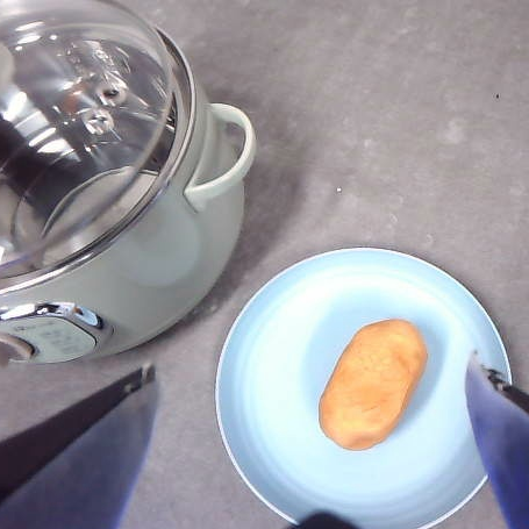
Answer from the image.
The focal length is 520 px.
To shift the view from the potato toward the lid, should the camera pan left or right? left
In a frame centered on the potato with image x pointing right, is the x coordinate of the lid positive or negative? negative
